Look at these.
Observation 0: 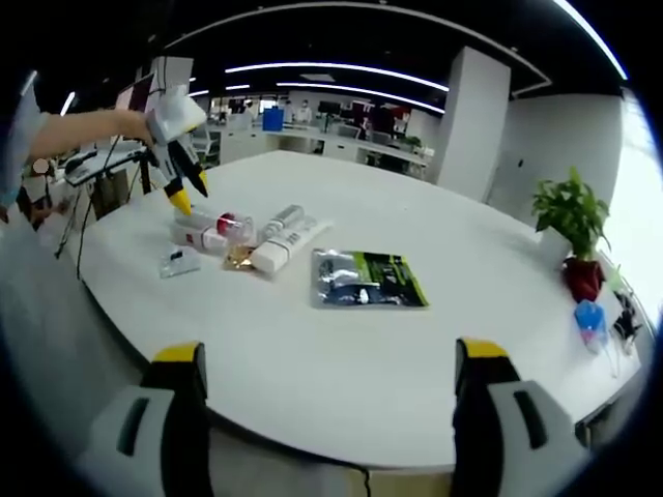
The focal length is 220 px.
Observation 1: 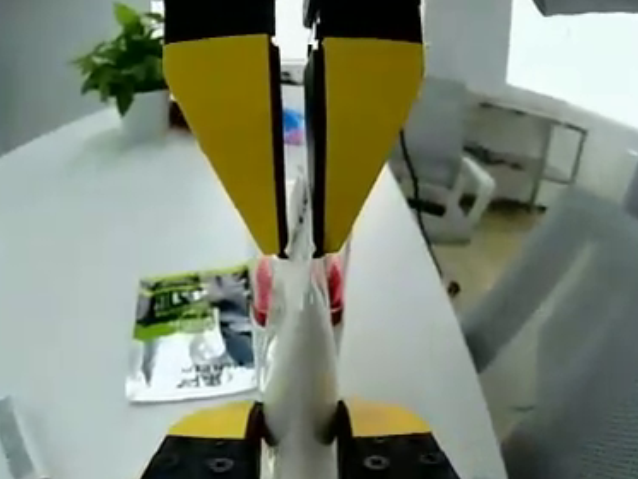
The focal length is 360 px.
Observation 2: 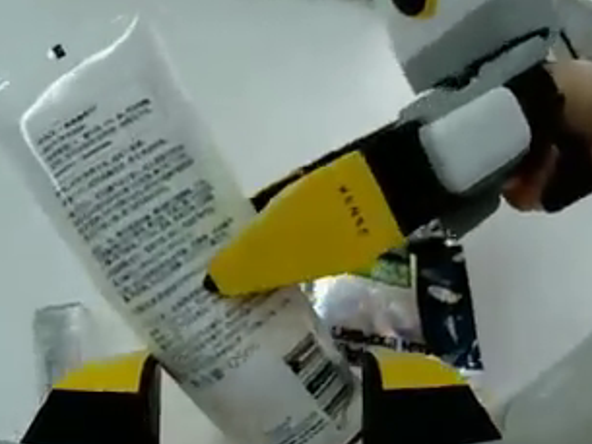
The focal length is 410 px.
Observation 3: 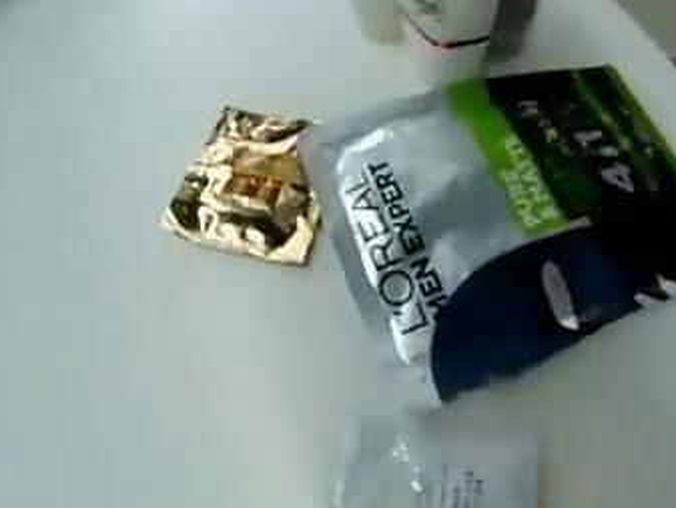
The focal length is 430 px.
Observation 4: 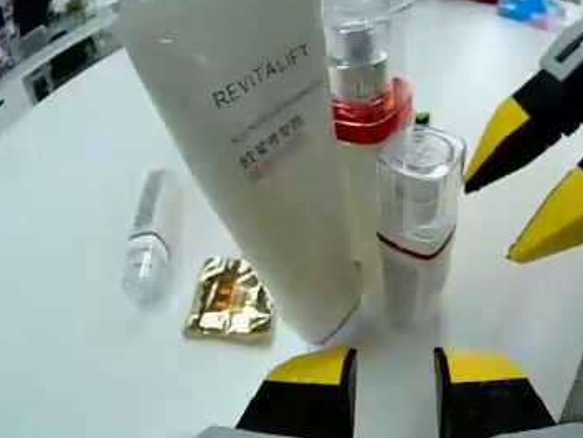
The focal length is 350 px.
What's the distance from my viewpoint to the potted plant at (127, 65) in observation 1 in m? 0.738
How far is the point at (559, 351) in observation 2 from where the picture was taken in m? 0.225
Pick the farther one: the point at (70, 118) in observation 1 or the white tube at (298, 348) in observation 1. point at (70, 118) in observation 1
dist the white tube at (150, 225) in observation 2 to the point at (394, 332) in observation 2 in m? 0.160
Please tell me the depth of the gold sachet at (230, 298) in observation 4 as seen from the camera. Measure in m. 0.232
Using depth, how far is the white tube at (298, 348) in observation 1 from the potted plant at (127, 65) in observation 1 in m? 0.928
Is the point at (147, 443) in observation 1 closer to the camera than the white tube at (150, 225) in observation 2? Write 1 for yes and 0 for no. 0
